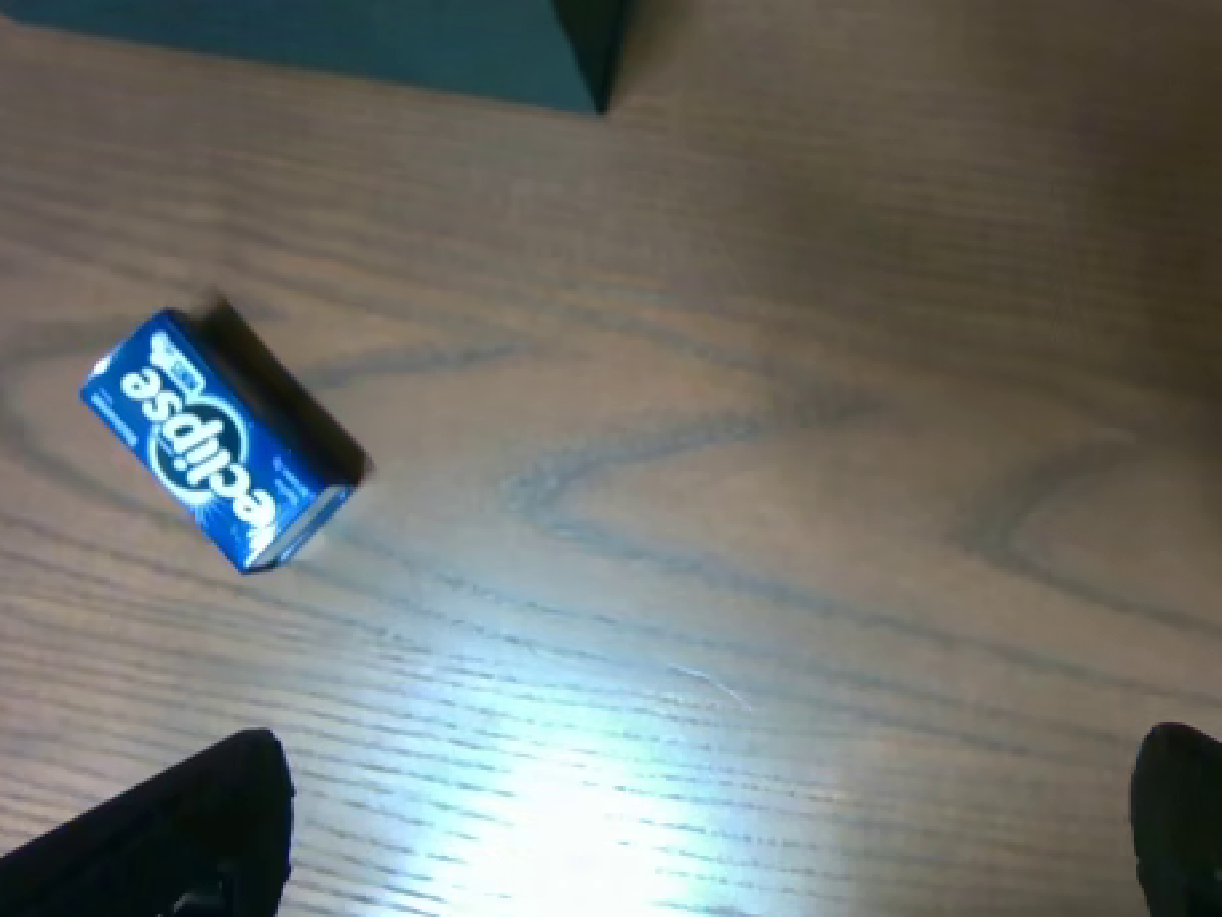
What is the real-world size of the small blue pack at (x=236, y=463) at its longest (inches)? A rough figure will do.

3

